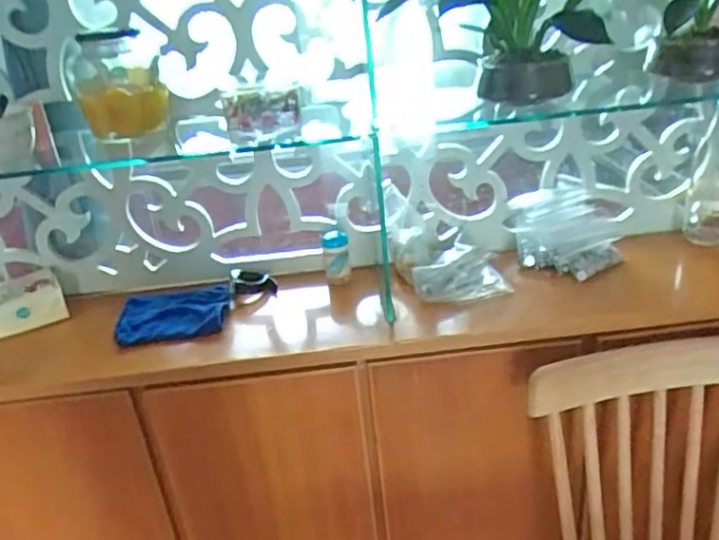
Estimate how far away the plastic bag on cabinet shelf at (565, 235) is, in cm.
96.9
